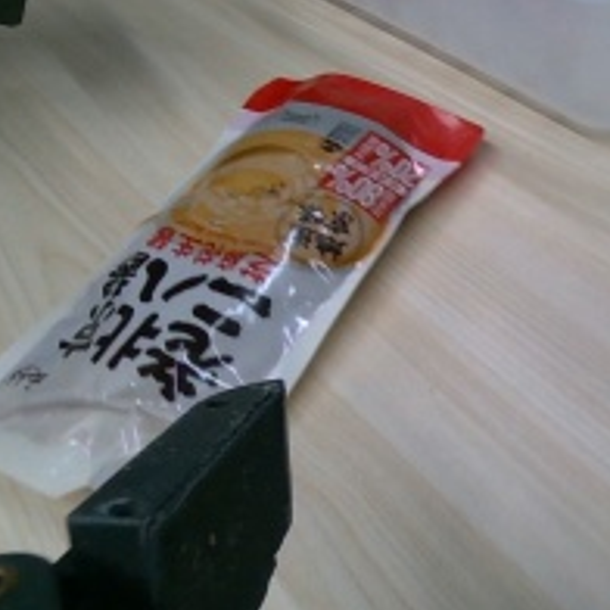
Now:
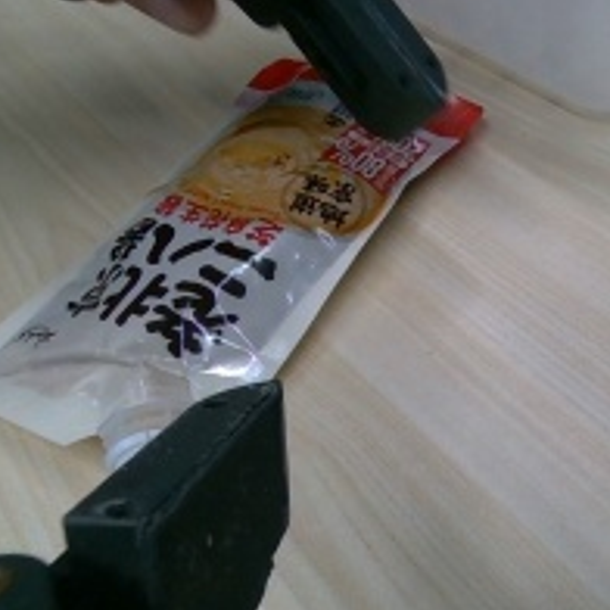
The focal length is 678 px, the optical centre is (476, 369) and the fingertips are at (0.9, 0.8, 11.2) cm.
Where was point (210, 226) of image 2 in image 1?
[203, 261]
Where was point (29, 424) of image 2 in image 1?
[20, 473]
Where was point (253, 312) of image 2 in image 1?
[248, 352]
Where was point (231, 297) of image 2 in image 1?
[227, 337]
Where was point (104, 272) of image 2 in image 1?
[96, 309]
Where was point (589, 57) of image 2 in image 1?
[596, 74]
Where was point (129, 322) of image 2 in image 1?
[120, 365]
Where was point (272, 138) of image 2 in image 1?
[266, 165]
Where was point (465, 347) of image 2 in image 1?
[467, 385]
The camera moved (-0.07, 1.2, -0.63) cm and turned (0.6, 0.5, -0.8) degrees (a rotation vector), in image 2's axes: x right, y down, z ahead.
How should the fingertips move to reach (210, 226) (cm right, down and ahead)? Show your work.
Match in image 1: (203, 261)
Lens distortion: small
Without the rotation = (203, 261) rotated by (-0.6, -0.5, 0.8) degrees = (198, 264)
Parallax in y = 264 - 226 = 38 px
Pixels from centre = 264 - 369 = -105 px
Depth = (focal length * move down - pixels from centre * move ahead) / parallax = (678 * 1.2 - (-105) * (-0.63)) / 38 = (813.6 - 66.15) / 38 = 747.45 / 38 = 19.7 cm
Right of the camera = (x - centre x) * depth / focal length = (210 - 476) * 19.7 / 678 = -7.7 cm
Down from the camera = (y - centre y) * depth / focal length = (226 - 369) * 19.7 / 678 = -4.2 cm
From the fingertips = (right, down, depth) - fingertips = (-7.7, -4.2, 19.7) - (0.9, 0.8, 11.2) = (-8.6, -5.0, 8.5) cm
Is that point where the fingertips would close? no
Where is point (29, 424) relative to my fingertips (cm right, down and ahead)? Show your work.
Match in image 1: (20, 473)
Lens distortion: small
Without the rotation = (20, 473) rotated by (-0.6, -0.5, 0.8) degrees = (9, 474)
Parallax in y = 474 - 424 = 50 px
Pixels from centre = 474 - 369 = 105 px
Depth = (focal length * move down - pixels from centre * move ahead) / parallax = (678 * 1.2 - 105 * (-0.63)) / 50 = (813.6 - (-66.15)) / 50 = 879.75 / 50 = 17.6 cm
Right of the camera = (x - centre x) * depth / focal length = (29 - 476) * 17.6 / 678 = -11.6 cm
Down from the camera = (y - centre y) * depth / focal length = (424 - 369) * 17.6 / 678 = 1.4 cm
From the fingertips = (right, down, depth) - fingertips = (-11.6, 1.4, 17.6) - (0.9, 0.8, 11.2) = (-12.5, 0.6, 6.4) cm
Is that point where the fingertips would close? no
